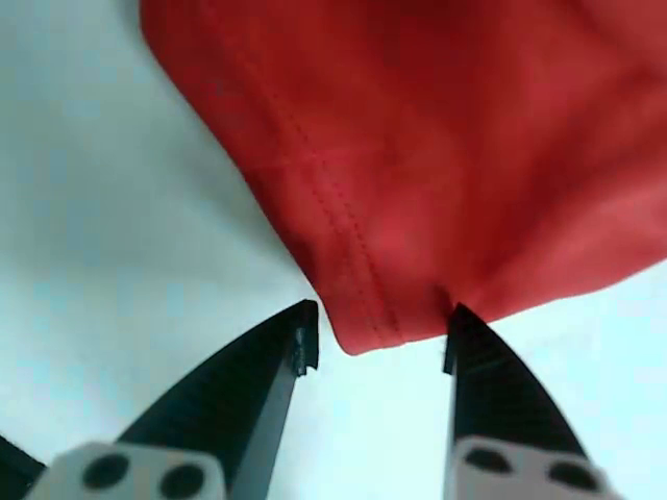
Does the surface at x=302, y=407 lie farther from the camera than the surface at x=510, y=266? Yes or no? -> Yes
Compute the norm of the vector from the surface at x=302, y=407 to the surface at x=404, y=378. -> Around 1.5 inches
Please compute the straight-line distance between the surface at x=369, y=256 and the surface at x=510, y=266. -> Around 1.5 inches
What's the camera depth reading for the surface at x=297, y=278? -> Around 5.3 inches
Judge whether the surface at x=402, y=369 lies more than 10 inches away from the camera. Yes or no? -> No
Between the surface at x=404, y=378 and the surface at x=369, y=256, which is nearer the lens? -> The surface at x=369, y=256
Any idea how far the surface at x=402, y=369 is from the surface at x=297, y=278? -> Around 1.9 inches
